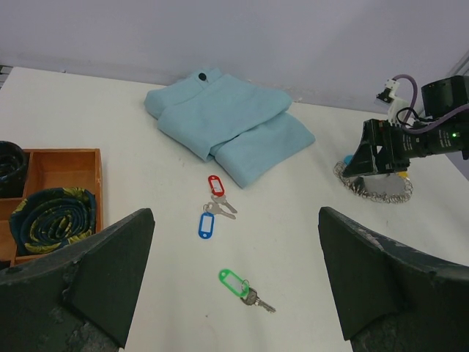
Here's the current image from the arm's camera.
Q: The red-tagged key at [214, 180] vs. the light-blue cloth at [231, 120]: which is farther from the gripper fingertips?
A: The light-blue cloth
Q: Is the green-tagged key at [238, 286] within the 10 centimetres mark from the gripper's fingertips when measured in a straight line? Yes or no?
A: No
